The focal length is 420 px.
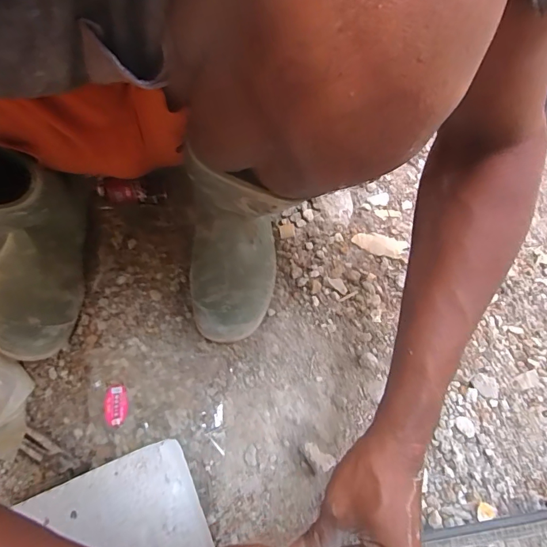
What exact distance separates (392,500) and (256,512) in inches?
9.08

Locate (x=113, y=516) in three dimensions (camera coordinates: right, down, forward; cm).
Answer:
(-15.0, 22.7, 39.0)

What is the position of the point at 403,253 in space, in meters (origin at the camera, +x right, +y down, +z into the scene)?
(0.172, -0.027, 0.550)

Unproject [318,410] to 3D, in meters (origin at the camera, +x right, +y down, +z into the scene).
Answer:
(0.053, 0.163, 0.494)

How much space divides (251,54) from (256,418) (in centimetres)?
42.3

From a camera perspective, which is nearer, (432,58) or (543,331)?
(432,58)

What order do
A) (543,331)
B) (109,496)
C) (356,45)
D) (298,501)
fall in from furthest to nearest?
1. (543,331)
2. (298,501)
3. (109,496)
4. (356,45)

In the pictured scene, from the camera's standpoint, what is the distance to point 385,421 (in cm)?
31.1

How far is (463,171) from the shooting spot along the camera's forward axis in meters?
0.294

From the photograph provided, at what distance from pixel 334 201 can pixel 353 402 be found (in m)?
0.261

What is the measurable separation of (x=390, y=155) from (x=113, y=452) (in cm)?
46.6

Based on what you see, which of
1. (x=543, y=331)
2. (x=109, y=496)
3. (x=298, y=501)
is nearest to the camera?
(x=109, y=496)

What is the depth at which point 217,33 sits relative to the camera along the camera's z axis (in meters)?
0.157

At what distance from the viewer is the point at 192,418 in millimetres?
488

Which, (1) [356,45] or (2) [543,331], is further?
(2) [543,331]

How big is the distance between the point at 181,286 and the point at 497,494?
0.438 m

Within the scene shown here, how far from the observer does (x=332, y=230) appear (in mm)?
563

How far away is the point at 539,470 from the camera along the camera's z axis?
0.462 metres

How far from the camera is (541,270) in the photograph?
55.3cm

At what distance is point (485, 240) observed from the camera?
286mm

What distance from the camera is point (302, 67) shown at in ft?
0.438

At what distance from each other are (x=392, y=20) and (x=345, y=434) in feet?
1.482

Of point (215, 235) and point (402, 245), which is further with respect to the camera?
point (402, 245)
